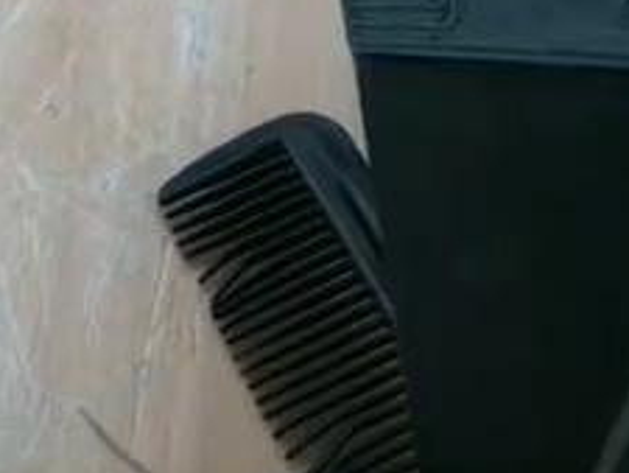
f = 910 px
Would you say the surface at x=370, y=387 is behind the surface at x=82, y=96, depth-wise, from the camera's view? Nope
Work out whether the travel size toiletries at pixel x=289, y=284 or the surface at x=169, y=76 is the more distant one. The surface at x=169, y=76
Next: depth of the surface at x=155, y=180 minus depth of the surface at x=266, y=460. Round it. Write numbers in words. Two centimetres
Now find how far the surface at x=266, y=460 is from the travel size toiletries at pixel x=289, y=284. Round it. Write numbers in words. Two centimetres
Camera-to-surface at x=12, y=292 range? Round it. Write numbers in words. Ten centimetres
Between the surface at x=401, y=468 and the surface at x=12, y=292, what's the distance? Round it. Write numbers in words. Five centimetres
What's the depth of the surface at x=401, y=468 in this frame? Round it. Write numbers in words. Nine centimetres
The surface at x=155, y=180 and the surface at x=370, y=387: distance? Round it. Write numbers in words. Four centimetres
